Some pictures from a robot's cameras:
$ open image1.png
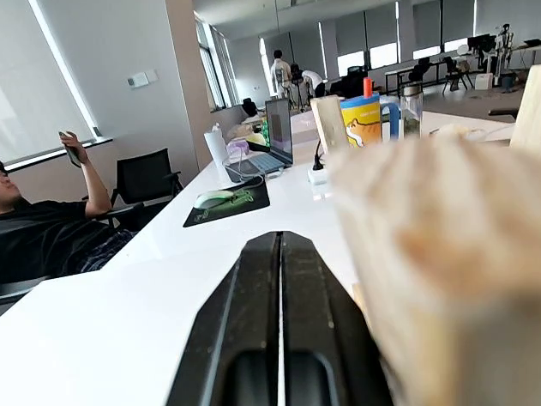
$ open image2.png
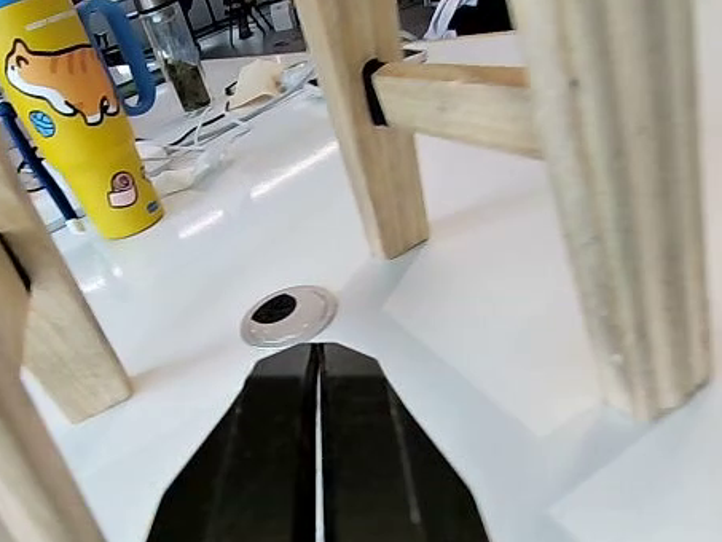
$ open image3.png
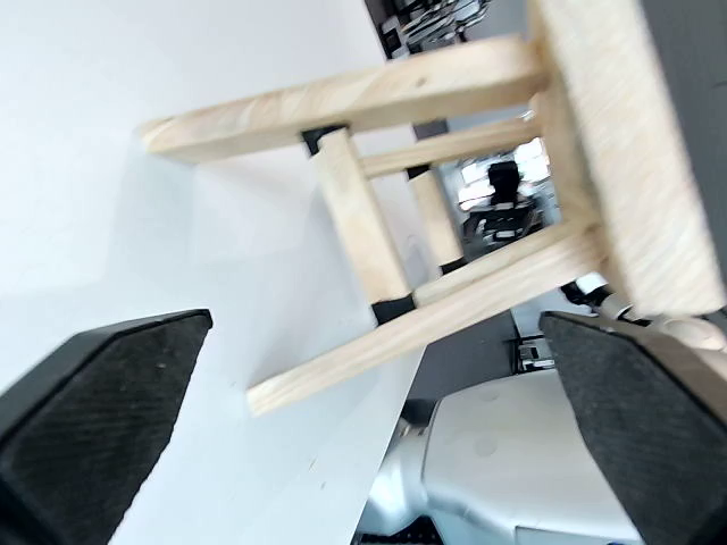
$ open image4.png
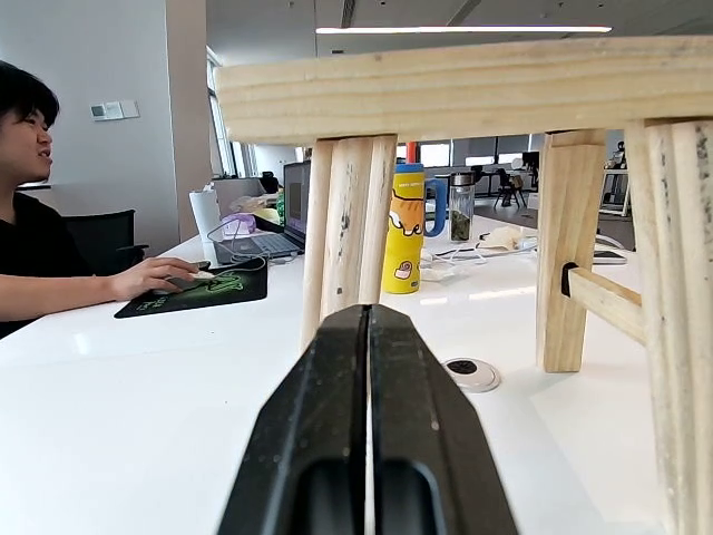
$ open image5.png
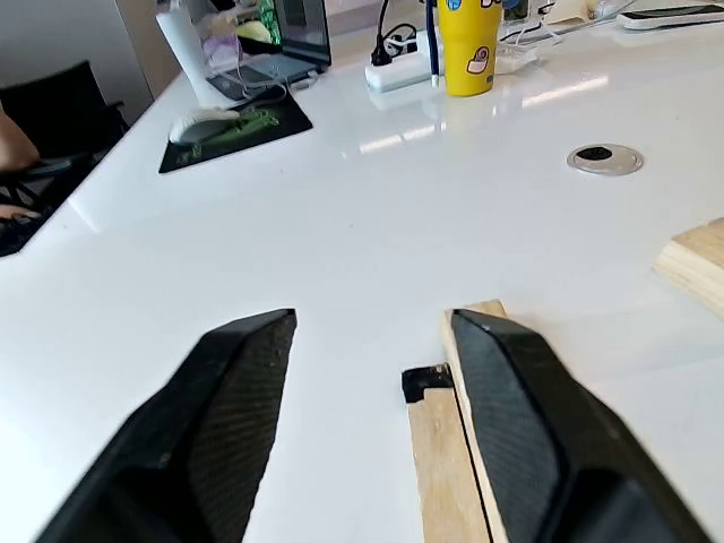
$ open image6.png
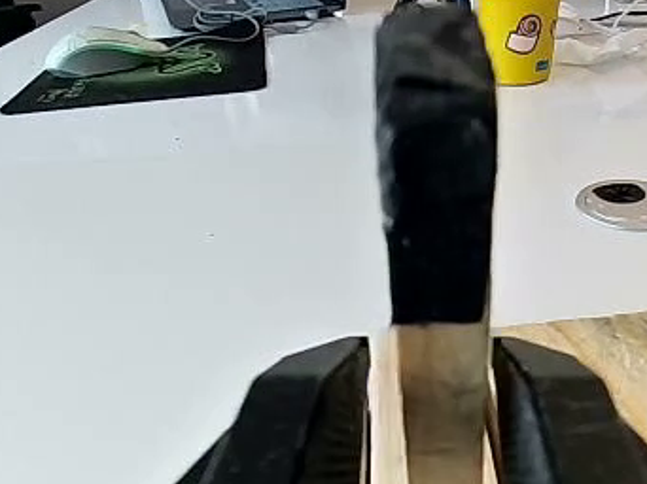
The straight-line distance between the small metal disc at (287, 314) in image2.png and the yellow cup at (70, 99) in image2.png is 11.2 inches.
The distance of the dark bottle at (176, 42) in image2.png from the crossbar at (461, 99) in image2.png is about 29.4 inches.
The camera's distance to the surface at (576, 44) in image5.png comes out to 21.9 inches.
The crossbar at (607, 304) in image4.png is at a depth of 8.6 inches.
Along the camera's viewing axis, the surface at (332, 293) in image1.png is 2.4 inches out.
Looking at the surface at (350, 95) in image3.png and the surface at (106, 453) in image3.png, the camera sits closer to the surface at (106, 453) in image3.png.
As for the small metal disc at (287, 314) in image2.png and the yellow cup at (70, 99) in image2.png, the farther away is the yellow cup.
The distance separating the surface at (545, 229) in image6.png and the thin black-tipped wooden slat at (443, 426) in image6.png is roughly 9.5 inches.
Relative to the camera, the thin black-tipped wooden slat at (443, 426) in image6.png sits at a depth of 3.2 inches.
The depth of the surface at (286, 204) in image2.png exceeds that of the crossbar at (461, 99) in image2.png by 9.2 inches.
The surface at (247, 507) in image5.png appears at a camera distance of 2.7 inches.
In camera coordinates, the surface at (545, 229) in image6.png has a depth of 11.7 inches.
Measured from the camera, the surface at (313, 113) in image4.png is 5.1 inches away.
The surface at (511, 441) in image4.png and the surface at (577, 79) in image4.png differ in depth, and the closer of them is the surface at (577, 79) in image4.png.
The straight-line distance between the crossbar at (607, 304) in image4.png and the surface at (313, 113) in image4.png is 8.4 inches.
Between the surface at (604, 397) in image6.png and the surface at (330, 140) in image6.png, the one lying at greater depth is the surface at (330, 140) in image6.png.
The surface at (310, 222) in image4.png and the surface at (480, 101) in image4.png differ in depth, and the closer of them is the surface at (480, 101) in image4.png.
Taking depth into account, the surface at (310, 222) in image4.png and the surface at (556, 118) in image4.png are 4.1 inches apart.
